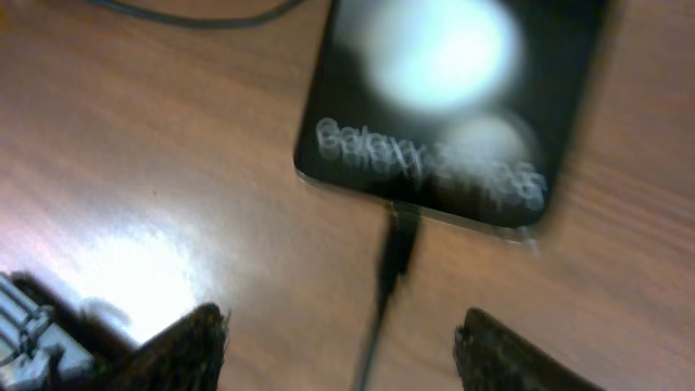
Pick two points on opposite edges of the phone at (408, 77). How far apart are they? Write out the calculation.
Physical span ~ 7.1 cm
Opposite edges: (319, 55), (574, 119)
Span in the image = sqrt((574 - 319)**2 + (119 - 55)**2) = 263 px
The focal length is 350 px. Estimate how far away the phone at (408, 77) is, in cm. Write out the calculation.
Depth = focal length * physical span / span in the image = 350 * 7.1 / 263 = 9.4 cm
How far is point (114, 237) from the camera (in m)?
0.401
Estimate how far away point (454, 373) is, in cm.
27.9
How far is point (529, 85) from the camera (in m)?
0.093
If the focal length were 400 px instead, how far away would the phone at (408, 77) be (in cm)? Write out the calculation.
Depth = focal length * physical span / span in the image = 400 * 7.1 / 263 = 10.8 cm
